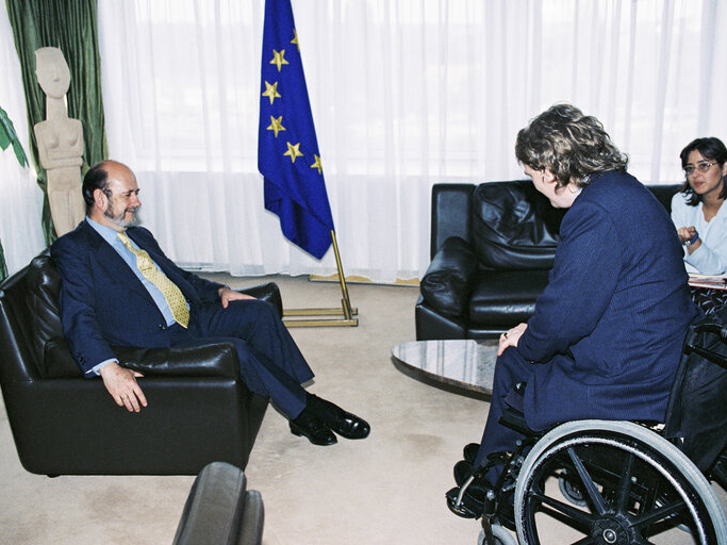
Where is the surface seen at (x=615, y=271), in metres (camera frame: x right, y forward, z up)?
(0.58, 1.79, 0.00)

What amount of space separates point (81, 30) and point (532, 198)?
9.52 feet

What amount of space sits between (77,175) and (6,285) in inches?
81.1

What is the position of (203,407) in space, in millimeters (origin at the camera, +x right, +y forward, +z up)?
(-524, 2523, -442)

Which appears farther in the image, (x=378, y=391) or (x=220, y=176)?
(x=220, y=176)

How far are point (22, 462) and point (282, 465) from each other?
887mm

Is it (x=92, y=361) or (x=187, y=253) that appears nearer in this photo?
(x=92, y=361)

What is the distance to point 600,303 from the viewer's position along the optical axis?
5.94 ft

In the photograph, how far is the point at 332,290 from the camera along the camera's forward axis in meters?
4.79

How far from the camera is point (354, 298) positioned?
15.2ft

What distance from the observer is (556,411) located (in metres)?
1.93

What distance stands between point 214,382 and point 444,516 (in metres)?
0.85

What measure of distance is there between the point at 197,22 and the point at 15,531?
325 cm

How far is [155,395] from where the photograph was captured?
2.51m

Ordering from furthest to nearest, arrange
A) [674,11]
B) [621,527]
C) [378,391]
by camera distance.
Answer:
[674,11] > [378,391] > [621,527]

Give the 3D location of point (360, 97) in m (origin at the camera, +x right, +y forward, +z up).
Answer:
(-0.02, 4.64, 1.05)

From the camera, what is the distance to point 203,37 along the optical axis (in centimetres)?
470

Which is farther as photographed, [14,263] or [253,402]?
[14,263]

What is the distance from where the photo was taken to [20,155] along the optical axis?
2.81 m

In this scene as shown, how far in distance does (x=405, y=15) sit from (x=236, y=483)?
3.91 metres

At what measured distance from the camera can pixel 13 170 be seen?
191 inches

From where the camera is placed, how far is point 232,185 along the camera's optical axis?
4.89 metres

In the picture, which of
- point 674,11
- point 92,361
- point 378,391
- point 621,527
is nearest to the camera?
point 621,527
